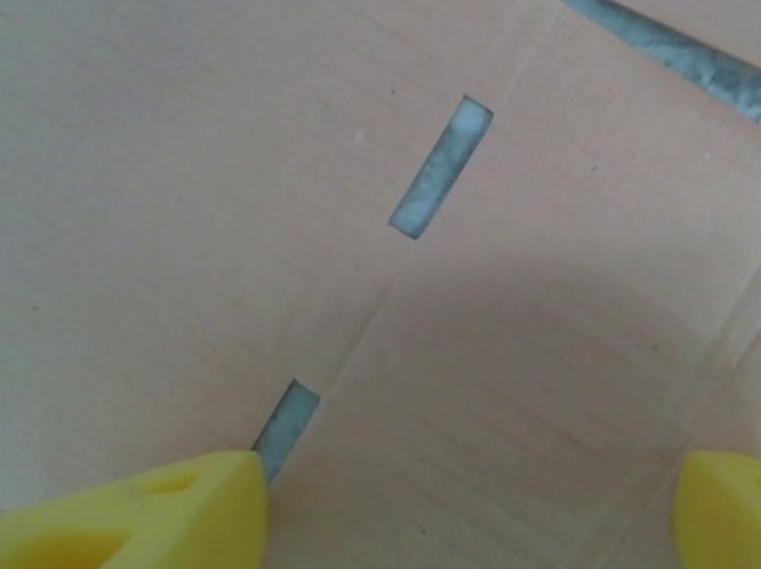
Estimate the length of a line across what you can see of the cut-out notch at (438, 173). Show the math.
True span ≈ 2.0 cm
Opposite edges: (403, 231), (481, 104)
Apparent span = √((481 − 403)² + (231 − 104)²) = 149 px
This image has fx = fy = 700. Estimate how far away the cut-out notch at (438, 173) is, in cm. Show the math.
Depth = focal length × true span / apparent span = 700 × 2.0 / 149 = 9.4 cm
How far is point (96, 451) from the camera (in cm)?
9.8
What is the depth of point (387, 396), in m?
0.095
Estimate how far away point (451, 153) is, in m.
0.094
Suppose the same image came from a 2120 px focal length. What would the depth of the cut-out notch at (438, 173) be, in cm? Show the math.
Depth = focal length × true span / apparent span = 2120 × 2.0 / 149 = 28.5 cm
